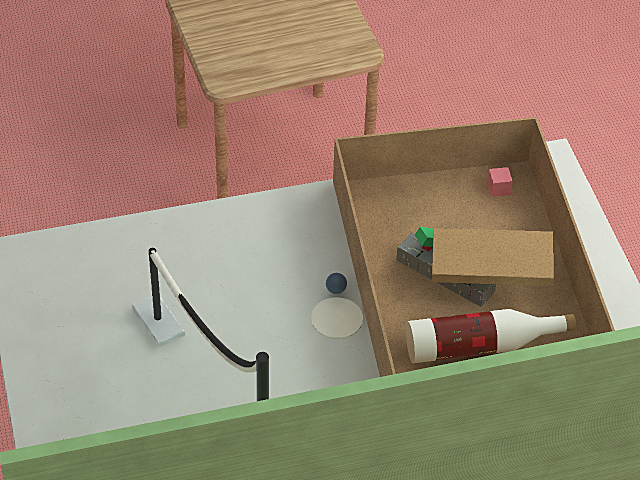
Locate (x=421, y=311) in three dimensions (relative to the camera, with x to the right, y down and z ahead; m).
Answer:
(0.187, 0.131, 3.082)

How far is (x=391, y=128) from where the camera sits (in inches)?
174.95

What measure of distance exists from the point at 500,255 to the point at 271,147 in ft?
4.73

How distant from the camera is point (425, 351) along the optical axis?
2.95 m

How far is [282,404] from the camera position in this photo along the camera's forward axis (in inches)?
87.81

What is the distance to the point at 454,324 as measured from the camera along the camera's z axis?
9.729 ft

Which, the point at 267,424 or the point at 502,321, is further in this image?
the point at 502,321

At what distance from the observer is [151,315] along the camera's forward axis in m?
3.05

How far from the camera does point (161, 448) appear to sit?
2.22m

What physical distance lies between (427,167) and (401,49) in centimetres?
139.7

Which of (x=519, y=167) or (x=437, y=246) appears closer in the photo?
(x=437, y=246)

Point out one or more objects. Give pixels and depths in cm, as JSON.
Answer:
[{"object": "box", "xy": [492, 257], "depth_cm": 304.4}, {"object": "ball", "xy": [336, 283], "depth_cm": 308.1}]

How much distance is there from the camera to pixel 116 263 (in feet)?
10.33

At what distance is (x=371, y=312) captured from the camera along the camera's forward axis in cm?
299.8

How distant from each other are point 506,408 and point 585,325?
74.3cm

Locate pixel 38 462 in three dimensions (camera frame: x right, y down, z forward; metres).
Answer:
(-0.365, 0.289, 2.175)

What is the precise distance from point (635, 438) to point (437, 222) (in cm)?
82.8

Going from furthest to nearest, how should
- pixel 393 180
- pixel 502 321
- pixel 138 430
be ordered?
1. pixel 393 180
2. pixel 502 321
3. pixel 138 430
